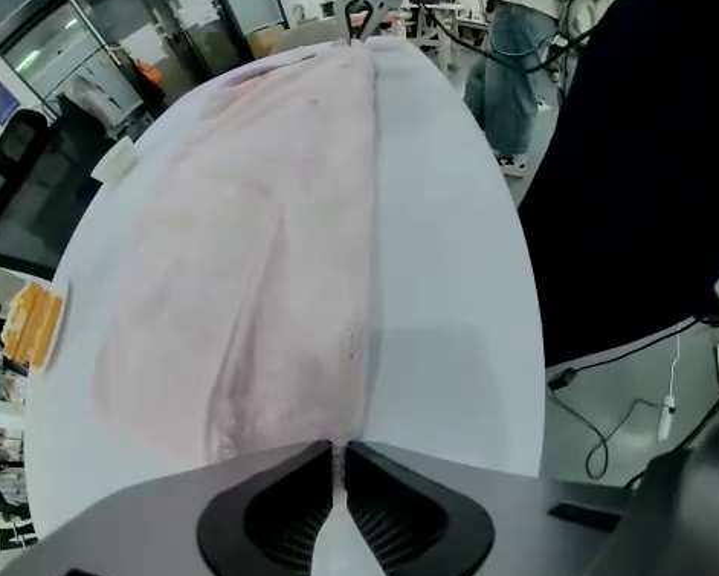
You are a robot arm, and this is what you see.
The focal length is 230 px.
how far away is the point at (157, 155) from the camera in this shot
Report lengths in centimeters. 28.0 cm
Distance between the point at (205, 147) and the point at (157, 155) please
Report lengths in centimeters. 14.7 cm
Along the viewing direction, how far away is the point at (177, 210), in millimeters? 188 mm
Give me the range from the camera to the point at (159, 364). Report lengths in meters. 0.119 m
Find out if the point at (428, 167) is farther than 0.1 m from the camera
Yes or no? yes
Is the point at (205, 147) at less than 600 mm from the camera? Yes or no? yes
